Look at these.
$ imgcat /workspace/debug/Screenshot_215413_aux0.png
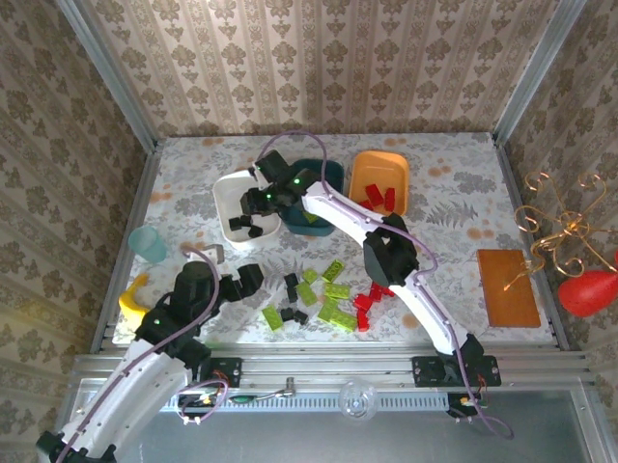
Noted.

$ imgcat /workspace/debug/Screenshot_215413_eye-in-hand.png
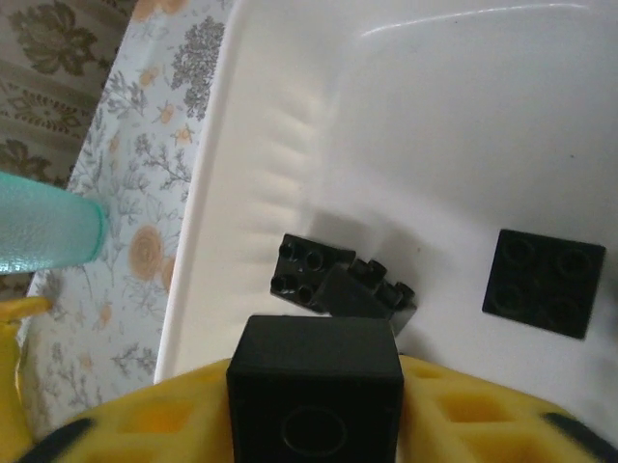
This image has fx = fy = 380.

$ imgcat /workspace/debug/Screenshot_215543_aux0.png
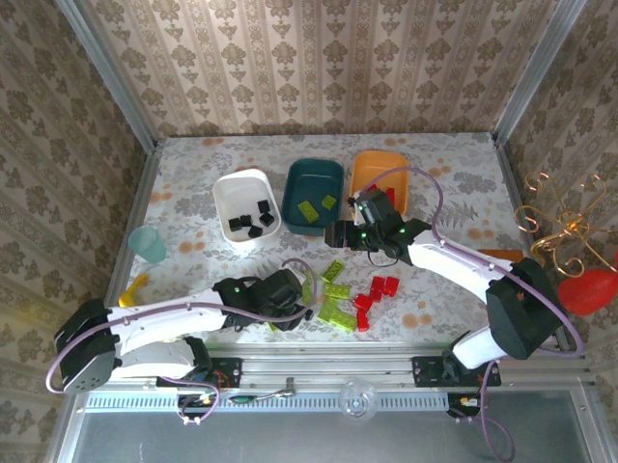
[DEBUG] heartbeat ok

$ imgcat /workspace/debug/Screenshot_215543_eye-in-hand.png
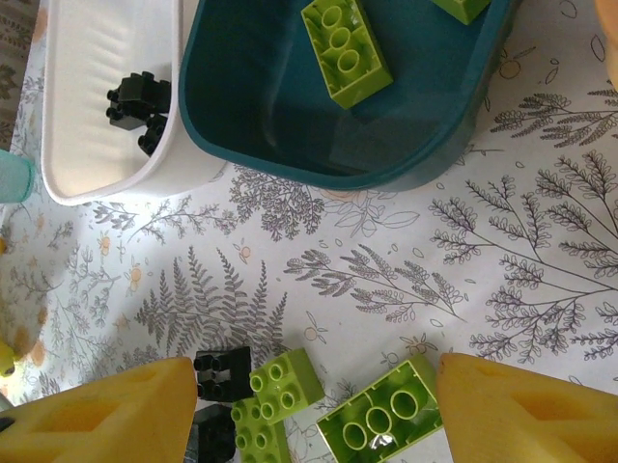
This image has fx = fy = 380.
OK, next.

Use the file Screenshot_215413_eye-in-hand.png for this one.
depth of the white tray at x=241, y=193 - 18 cm
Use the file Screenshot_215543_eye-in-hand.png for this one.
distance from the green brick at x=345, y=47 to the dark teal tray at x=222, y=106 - 8 cm
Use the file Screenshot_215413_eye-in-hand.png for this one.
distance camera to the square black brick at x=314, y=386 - 7 cm
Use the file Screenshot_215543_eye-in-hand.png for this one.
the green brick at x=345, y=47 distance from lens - 21 cm
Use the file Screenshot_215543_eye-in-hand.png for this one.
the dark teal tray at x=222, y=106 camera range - 23 cm
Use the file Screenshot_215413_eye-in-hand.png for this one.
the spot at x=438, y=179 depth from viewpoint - 17 cm
